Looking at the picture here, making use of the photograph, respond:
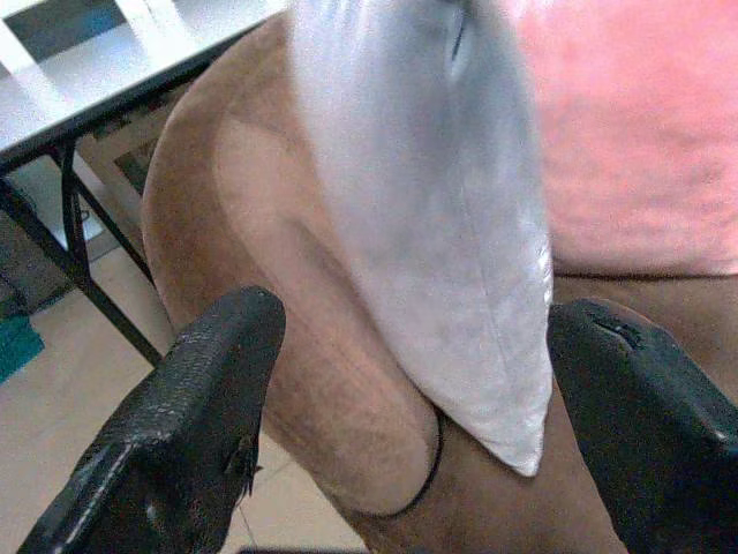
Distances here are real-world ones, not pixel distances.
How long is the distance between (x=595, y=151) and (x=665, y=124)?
64 mm

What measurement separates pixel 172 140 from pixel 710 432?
569mm

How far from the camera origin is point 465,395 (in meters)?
0.404

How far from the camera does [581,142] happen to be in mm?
480

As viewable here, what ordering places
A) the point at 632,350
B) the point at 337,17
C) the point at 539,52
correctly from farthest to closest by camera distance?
the point at 539,52 > the point at 337,17 > the point at 632,350

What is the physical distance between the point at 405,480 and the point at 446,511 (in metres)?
0.076

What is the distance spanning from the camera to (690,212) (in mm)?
485

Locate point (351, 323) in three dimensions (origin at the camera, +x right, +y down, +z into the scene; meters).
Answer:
(-0.025, 0.048, 0.460)

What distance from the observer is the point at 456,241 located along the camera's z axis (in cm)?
30.7

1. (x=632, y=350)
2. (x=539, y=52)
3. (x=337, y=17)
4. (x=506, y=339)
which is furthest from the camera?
(x=539, y=52)

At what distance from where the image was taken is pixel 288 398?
1.291ft

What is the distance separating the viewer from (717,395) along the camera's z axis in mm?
64

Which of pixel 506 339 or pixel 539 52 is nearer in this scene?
pixel 506 339

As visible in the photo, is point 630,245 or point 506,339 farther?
point 630,245

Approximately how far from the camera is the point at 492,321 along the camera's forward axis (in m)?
0.346

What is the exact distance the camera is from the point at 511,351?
0.363 meters

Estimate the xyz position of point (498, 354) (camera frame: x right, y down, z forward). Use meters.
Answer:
(0.095, 0.063, 0.365)

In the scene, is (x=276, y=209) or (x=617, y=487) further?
(x=276, y=209)

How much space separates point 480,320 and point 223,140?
14.23 inches

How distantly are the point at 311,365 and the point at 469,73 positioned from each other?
10.28 inches

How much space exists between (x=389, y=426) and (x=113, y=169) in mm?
1106

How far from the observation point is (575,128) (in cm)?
47.5

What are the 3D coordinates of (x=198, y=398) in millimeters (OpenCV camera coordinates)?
(-24, 17, 64)
